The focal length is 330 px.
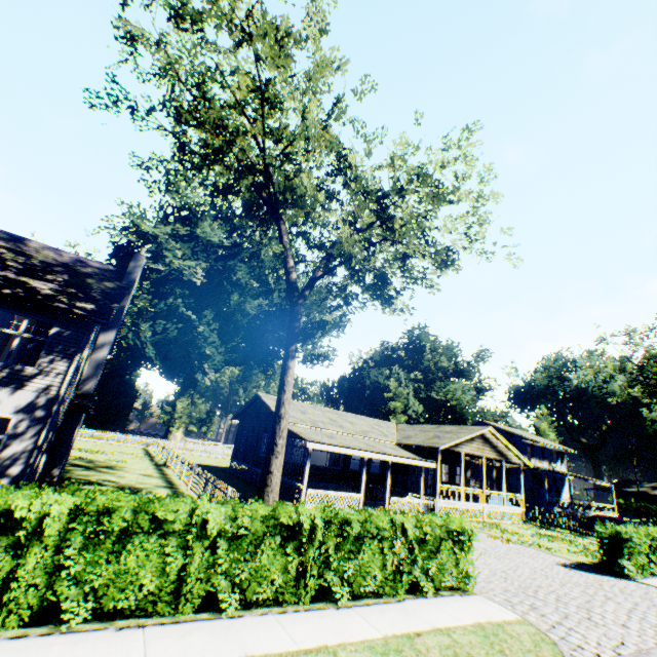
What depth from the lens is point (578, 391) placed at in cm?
7638

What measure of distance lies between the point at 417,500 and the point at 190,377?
38.8m

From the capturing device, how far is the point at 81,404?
51.8ft

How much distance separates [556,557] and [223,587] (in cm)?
1701

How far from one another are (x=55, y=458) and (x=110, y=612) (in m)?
13.0

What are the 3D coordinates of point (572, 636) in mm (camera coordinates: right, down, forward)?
(5468, 6918, 7367)

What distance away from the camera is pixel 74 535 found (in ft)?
16.9

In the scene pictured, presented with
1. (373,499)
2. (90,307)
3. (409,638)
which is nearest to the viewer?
(409,638)

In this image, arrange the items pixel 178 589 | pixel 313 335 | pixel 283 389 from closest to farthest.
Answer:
1. pixel 178 589
2. pixel 283 389
3. pixel 313 335

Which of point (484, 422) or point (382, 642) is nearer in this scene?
point (382, 642)

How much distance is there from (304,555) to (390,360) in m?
61.5

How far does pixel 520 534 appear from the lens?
20.7 m

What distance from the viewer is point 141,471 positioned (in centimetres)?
2134

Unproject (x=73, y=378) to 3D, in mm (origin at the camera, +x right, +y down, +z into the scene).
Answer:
(-10902, 2128, 14039)

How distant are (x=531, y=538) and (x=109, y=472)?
25336 mm

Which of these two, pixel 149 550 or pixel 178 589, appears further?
pixel 178 589

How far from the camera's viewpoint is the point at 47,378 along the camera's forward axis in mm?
13164

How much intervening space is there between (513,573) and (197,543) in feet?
38.7

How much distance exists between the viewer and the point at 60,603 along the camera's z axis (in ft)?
16.1

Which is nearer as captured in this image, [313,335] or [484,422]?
[484,422]

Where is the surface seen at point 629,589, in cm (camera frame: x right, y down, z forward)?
(1096, 950, 1195)

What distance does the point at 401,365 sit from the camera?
62406 mm

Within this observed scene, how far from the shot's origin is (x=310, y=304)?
51.2m
